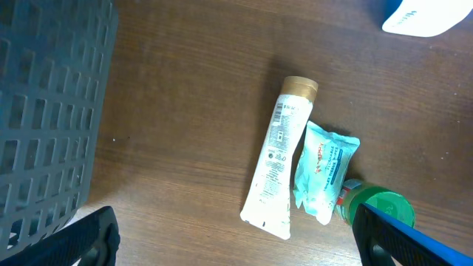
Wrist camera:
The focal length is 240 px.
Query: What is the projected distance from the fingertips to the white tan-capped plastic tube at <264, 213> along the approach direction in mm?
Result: 174mm
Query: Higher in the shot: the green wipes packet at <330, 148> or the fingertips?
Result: The green wipes packet at <330, 148>
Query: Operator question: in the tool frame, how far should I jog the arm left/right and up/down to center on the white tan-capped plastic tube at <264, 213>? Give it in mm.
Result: Right by 38mm, down by 168mm
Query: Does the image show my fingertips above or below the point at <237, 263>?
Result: Above
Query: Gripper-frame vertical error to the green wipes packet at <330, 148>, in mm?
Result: Down by 86mm
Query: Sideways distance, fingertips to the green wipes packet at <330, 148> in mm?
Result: Right by 125mm
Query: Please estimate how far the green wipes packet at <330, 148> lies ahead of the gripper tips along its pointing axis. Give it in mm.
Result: 209mm
